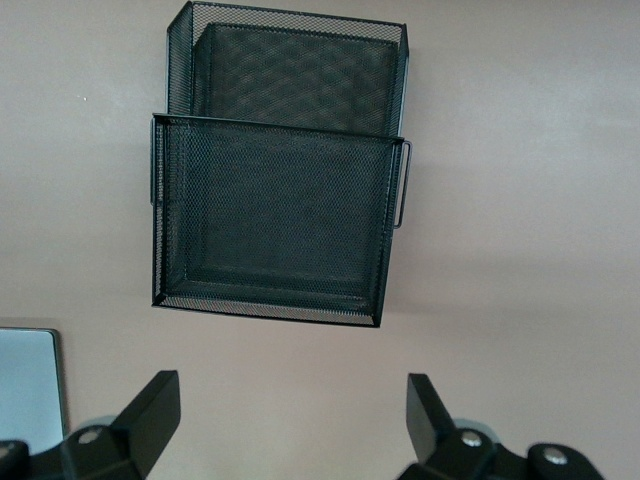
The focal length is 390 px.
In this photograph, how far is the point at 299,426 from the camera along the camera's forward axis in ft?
1.993

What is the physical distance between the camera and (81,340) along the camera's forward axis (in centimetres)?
58.3

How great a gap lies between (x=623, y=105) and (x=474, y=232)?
254 millimetres

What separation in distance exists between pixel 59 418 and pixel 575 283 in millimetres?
812

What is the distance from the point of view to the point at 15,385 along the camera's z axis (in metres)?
0.592

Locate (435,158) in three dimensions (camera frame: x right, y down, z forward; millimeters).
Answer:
(154, -113, 526)

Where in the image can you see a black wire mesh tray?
(280,191)

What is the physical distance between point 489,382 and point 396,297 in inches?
7.93

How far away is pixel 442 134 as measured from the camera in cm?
52.0

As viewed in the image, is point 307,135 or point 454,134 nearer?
point 307,135

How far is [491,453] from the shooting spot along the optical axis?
9.9 centimetres

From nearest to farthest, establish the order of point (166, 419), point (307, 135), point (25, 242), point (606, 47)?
point (166, 419) → point (307, 135) → point (606, 47) → point (25, 242)

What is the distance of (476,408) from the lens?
0.597m

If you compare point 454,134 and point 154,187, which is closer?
point 154,187

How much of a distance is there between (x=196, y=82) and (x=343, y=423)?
1.742 feet

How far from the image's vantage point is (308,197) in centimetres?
53.2

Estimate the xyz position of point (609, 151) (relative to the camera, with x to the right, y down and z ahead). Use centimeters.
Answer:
(39.1, -12.3, 52.2)

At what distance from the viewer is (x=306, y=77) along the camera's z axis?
1.661 ft
